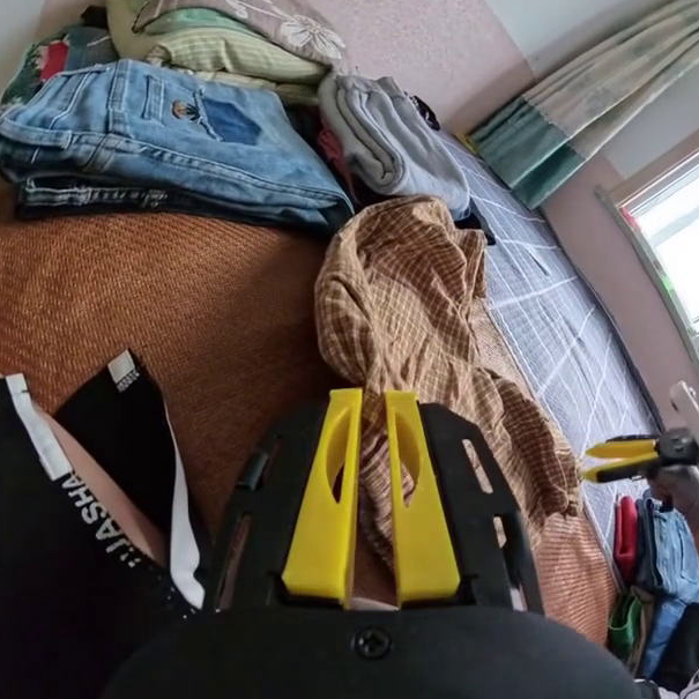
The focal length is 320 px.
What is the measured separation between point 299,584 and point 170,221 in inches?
13.54

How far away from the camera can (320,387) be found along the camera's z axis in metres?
0.304

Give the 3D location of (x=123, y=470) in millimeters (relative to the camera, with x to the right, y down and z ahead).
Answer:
(-154, 76, 179)

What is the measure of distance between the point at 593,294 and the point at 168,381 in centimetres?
215.2

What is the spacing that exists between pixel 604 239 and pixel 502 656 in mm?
2218

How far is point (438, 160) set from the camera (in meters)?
0.520

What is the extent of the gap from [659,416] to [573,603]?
192.7 centimetres

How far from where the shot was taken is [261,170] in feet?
1.070

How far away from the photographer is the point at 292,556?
62 mm

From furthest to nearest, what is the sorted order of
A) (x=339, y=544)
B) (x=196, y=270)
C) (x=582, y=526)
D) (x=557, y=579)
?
1. (x=582, y=526)
2. (x=557, y=579)
3. (x=196, y=270)
4. (x=339, y=544)

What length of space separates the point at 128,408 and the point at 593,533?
83.5 cm

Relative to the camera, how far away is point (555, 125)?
1.301 metres

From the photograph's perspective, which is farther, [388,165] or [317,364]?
[388,165]

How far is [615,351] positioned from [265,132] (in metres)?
1.877

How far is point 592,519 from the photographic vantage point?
52.7cm

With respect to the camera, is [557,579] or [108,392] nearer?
[108,392]

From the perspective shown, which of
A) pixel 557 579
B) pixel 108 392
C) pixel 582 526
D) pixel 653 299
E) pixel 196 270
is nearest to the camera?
pixel 108 392

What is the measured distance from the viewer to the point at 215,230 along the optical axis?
0.320m

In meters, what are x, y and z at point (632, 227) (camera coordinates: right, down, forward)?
(1.634, -0.791, 1.399)

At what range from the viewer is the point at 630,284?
147.1 centimetres

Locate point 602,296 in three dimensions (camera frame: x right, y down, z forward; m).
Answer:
(1.526, -0.373, 1.606)

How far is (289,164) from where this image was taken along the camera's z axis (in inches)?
14.12

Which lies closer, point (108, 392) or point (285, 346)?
point (108, 392)
